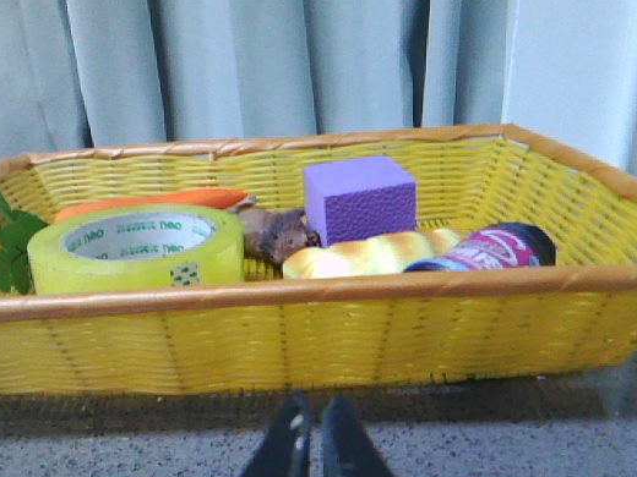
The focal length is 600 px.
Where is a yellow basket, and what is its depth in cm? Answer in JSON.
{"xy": [267, 333], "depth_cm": 23.6}
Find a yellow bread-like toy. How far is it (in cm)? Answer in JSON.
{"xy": [386, 253], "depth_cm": 31.9}
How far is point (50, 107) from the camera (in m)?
0.610
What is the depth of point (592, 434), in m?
0.249
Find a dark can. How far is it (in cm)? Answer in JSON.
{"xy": [506, 245], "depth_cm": 29.1}
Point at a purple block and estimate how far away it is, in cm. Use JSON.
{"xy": [359, 198], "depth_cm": 36.2}
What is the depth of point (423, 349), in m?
0.248
